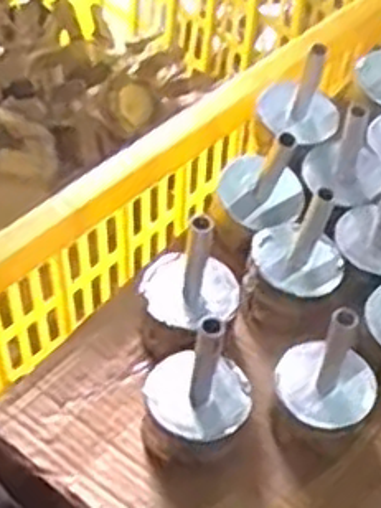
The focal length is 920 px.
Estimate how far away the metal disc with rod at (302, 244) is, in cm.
59.6
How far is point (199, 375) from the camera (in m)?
0.501
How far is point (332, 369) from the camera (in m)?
0.511
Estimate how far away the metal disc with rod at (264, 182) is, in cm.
62.5
